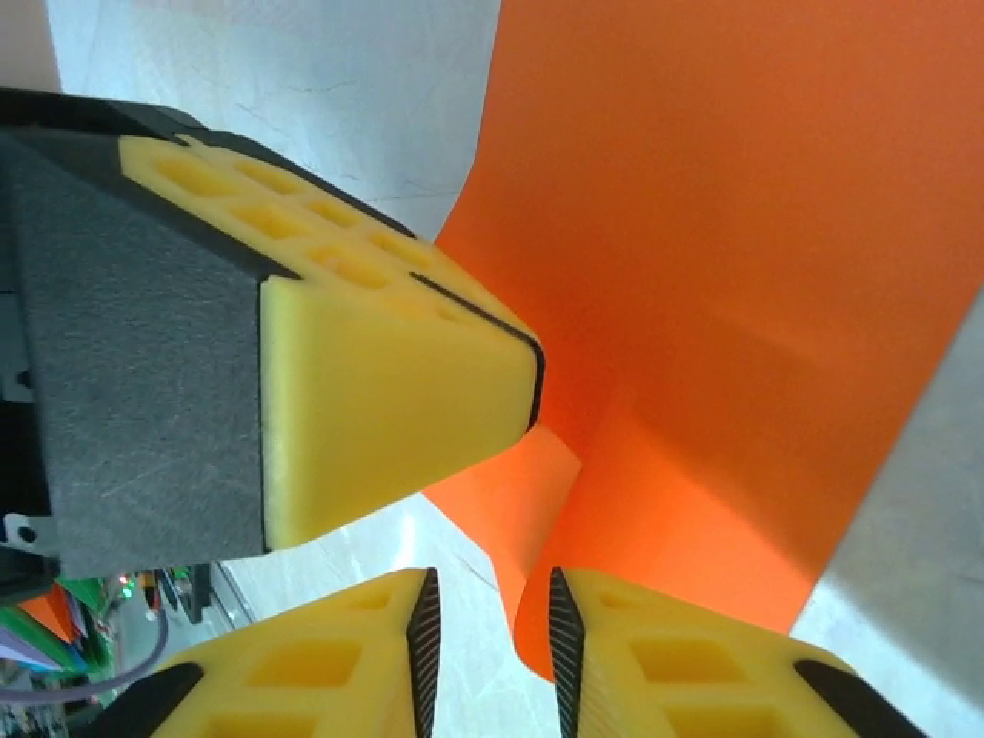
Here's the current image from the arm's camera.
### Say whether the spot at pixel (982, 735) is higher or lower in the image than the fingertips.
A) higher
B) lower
B)

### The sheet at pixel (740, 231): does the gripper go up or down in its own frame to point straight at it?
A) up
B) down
A)

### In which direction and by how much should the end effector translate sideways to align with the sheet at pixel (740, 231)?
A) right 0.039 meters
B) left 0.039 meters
A)

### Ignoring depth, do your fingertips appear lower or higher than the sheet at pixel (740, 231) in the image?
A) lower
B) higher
A)

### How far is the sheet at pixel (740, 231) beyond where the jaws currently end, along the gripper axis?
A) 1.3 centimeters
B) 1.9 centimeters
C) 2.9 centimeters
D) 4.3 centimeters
C)

